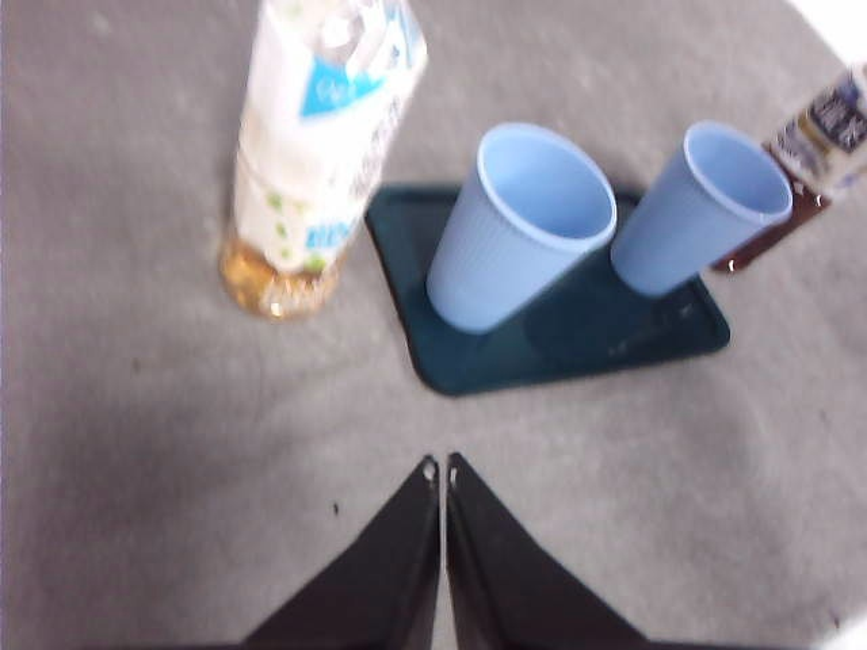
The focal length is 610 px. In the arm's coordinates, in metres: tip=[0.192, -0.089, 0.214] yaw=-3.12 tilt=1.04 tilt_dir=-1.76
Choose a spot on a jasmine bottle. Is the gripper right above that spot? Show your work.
Jasmine bottle: at (319, 150)
Going straight down, the gripper lands at: (301, 649)
Offset right in the image ≈ -0.035 m (measured parallel to the ground, though from here the point appears right of the landing spot)
Offset up in the image ≈ 0.154 m
Image right, in the arm's axes = (cos(yaw), sin(yaw)) = (cos(-3.12), sin(-3.12)) = (-1.000, -0.022)
Image up, in the arm's axes = (-sin(yaw), cos(yaw)) = (0.022, -1.000)
Move = offset right × image right + offset up × image up = -0.035 × (-1.000, -0.022) + 0.154 × (0.022, -1.000) = (0.038, -0.153) m
Goal = tip + move = (0.192, -0.089) + (0.038, -0.153) = (0.230, -0.242) m
Distance to move = √(0.038² + (-0.153)²) = 0.158 m
Lined up (within 0.02 m)? 0.158 ≥ 0.02, so no
